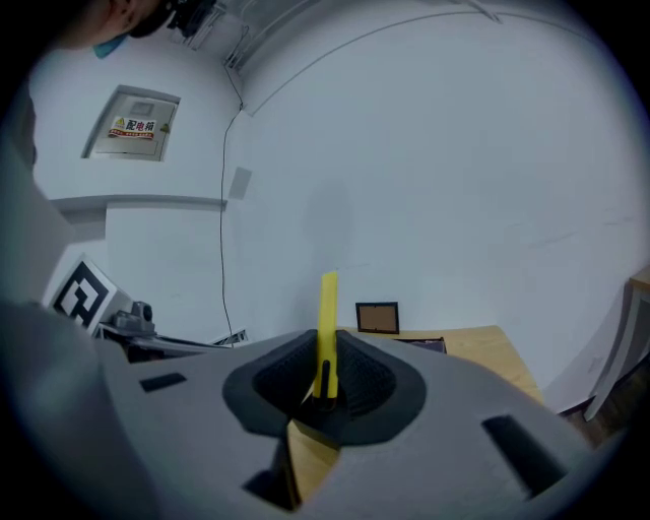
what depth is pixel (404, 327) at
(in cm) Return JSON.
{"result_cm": 45.8}
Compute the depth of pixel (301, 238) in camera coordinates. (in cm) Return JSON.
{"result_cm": 66.3}
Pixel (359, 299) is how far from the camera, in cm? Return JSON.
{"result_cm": 54.5}
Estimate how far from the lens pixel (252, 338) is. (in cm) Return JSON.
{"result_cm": 85.5}
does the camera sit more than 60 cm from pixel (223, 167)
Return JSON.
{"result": true}
